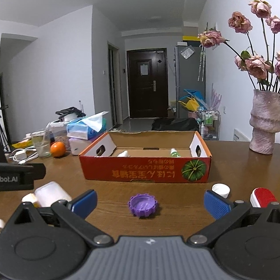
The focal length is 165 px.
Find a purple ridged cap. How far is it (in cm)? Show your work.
Location: (143, 205)
Edges: (130, 211), (156, 199)
Size in pixels = sqrt((156 - 130)^2 + (211 - 199)^2) = 29 px
Real size ≈ 5.4 cm
Distance = focal length * real size / size in pixels = 165 * 5.4 / 29 = 30.7 cm
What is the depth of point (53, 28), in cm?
211.0
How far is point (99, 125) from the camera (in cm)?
57.9
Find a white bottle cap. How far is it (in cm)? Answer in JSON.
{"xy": [221, 189], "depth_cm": 33.4}
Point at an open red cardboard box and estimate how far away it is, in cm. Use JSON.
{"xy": [146, 172], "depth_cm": 39.0}
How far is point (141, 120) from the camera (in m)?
4.663
